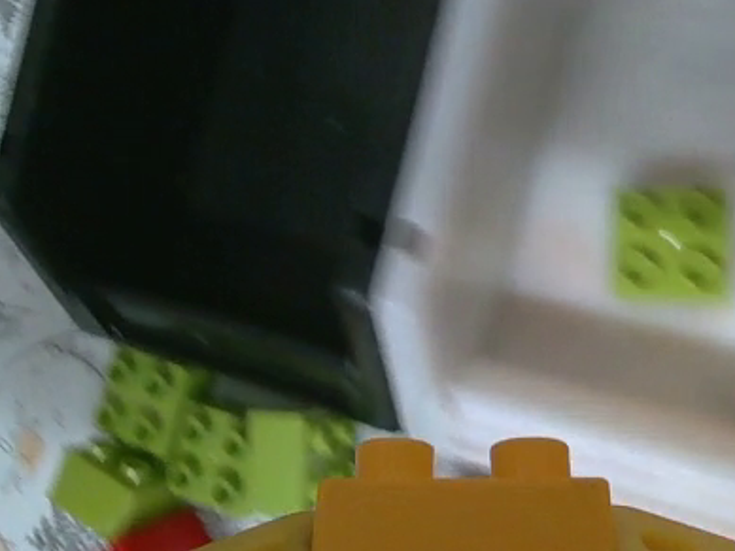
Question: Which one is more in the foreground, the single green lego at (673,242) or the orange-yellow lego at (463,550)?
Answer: I'd say the orange-yellow lego.

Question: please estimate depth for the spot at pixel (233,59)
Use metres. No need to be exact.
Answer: The depth is 0.27 metres.

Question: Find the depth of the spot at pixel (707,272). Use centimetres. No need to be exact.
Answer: 19 centimetres from the camera.

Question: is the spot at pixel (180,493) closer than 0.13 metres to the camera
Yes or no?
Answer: No

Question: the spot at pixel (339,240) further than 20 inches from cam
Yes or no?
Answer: No

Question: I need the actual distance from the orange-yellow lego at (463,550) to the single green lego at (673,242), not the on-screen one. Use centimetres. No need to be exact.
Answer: ~14 centimetres

